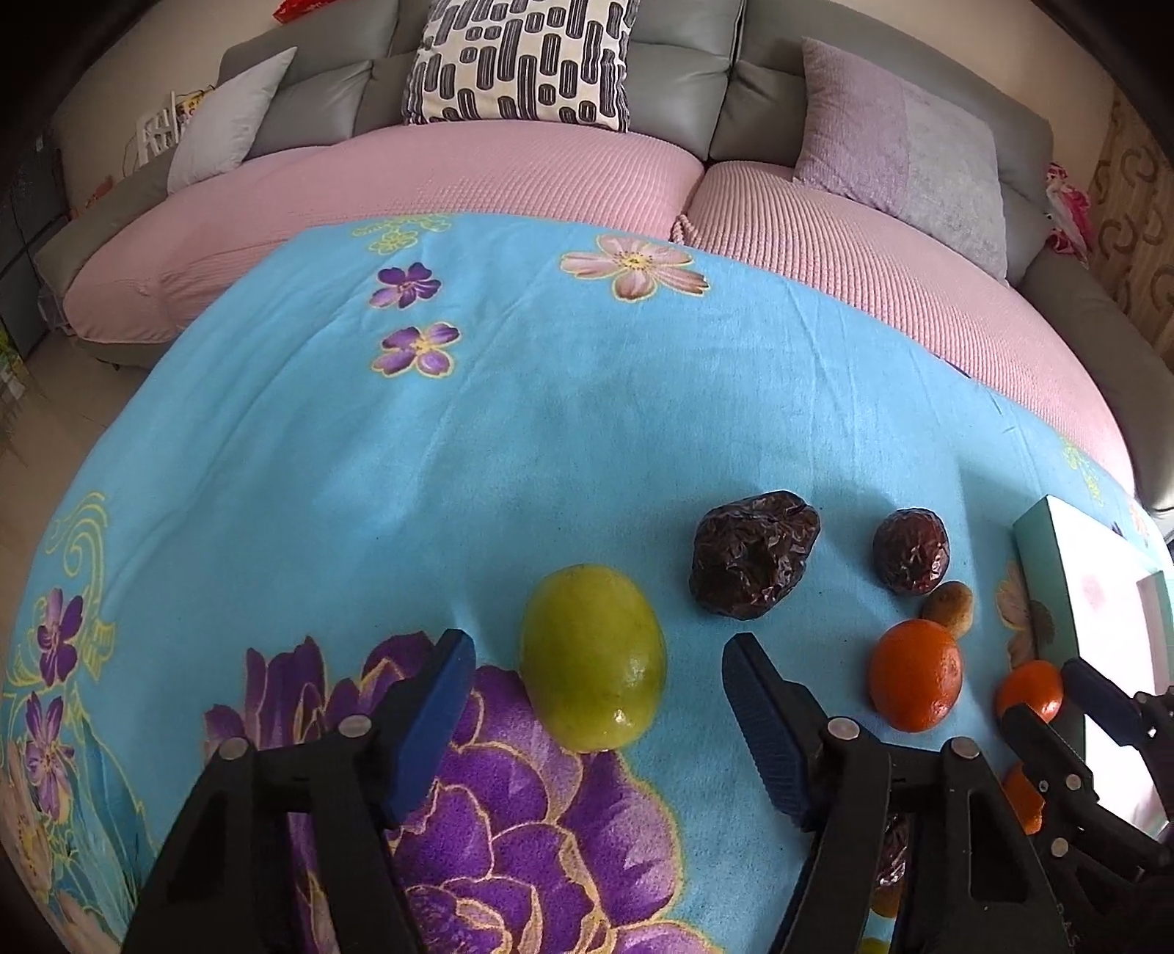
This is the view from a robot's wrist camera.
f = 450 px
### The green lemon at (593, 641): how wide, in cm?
3.6 cm.

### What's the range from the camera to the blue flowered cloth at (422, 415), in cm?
16.5 cm.

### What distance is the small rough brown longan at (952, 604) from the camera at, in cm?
13.2 cm.

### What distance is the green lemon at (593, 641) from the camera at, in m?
0.102 m.

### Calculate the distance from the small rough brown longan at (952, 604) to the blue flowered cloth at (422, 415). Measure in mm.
222 mm.

